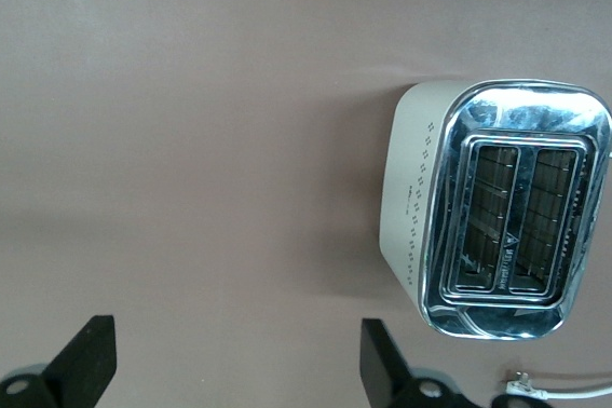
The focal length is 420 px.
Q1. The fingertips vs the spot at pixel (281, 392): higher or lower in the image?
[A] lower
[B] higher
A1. [B] higher

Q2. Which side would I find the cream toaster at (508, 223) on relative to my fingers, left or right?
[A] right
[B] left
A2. [A] right

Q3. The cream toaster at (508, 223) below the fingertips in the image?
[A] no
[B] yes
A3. [A] no

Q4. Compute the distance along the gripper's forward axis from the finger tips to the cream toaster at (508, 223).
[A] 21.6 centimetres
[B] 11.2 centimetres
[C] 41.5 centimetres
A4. [A] 21.6 centimetres

